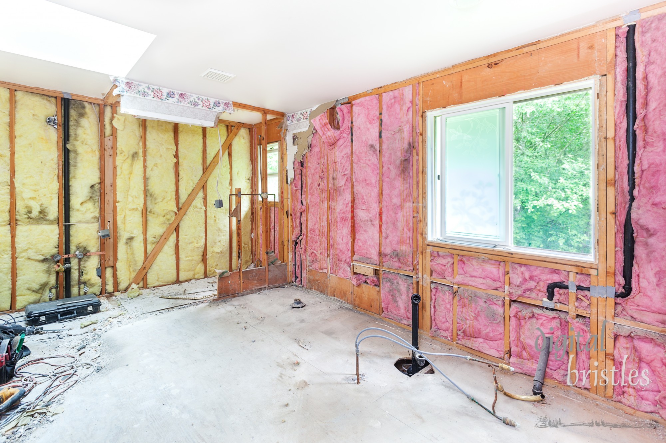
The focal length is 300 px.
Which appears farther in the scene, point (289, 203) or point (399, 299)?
point (289, 203)

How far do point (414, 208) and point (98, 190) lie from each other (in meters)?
4.11

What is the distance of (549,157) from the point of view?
235cm

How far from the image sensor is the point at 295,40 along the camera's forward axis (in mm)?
2369

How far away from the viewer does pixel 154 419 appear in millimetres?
1909

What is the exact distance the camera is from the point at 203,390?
2.20 m

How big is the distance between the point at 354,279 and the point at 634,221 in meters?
2.59

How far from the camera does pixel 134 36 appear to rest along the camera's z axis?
2.42 meters

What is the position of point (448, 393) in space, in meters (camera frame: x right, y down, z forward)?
(0.84, 1.24, 2.17)

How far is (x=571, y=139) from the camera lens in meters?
2.25

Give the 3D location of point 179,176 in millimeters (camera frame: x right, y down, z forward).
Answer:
(-2410, -708, 4711)

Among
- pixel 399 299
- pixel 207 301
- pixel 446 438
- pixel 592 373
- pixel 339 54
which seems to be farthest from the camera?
pixel 207 301

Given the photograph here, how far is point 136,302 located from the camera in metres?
3.95

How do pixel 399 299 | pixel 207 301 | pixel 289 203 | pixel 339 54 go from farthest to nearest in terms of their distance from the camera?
pixel 289 203, pixel 207 301, pixel 399 299, pixel 339 54

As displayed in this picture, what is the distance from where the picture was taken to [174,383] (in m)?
2.27

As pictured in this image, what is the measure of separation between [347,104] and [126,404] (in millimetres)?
3593

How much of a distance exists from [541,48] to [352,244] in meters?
2.58

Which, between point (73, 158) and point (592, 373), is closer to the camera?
point (592, 373)

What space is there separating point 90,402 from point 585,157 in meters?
3.90

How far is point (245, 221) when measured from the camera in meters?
5.53

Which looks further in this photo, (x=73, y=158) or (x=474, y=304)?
(x=73, y=158)

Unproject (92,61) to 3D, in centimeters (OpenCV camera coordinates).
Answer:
(-233, -155, 291)

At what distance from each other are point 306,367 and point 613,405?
2.17 meters
